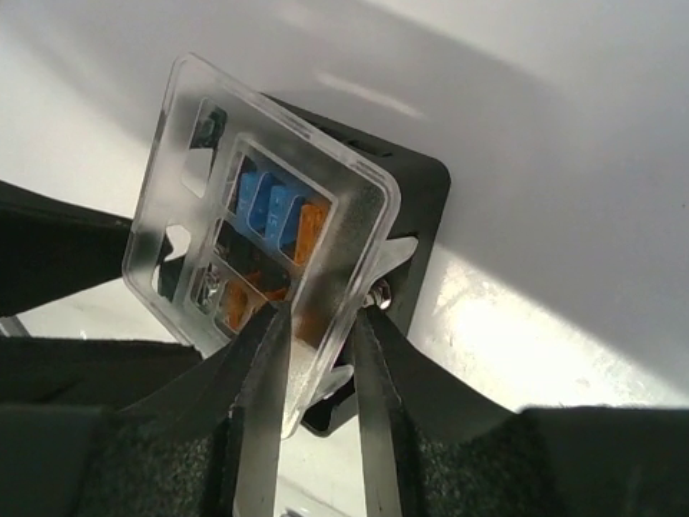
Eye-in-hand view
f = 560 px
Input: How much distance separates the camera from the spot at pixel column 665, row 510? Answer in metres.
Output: 0.031 m
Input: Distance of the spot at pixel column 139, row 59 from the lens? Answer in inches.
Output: 9.5 in
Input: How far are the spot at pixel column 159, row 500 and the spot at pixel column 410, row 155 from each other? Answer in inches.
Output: 5.0 in
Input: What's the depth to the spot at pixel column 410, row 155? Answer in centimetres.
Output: 16.0 cm
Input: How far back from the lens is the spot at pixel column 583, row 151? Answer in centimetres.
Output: 13.5 cm
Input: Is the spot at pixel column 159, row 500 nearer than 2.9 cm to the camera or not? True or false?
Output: False
